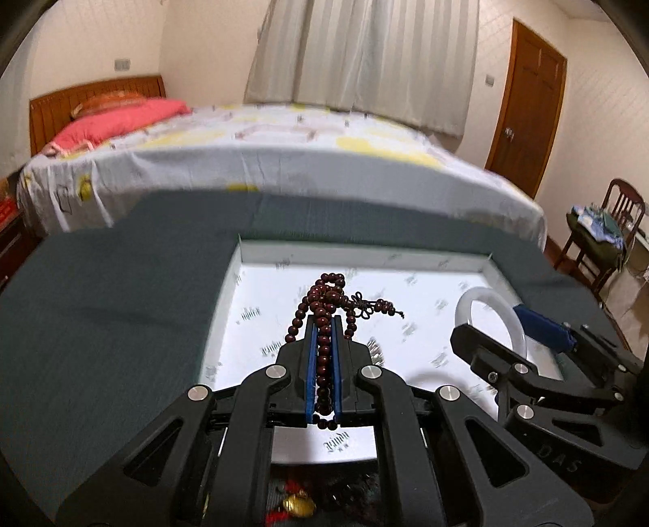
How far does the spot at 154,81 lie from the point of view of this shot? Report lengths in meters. 1.25
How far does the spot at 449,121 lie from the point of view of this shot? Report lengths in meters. 1.53
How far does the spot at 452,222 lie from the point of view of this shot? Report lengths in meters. 0.48
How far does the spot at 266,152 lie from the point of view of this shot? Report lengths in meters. 0.48
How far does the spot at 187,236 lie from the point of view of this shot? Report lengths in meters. 0.30
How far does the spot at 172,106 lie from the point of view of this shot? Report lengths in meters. 1.05
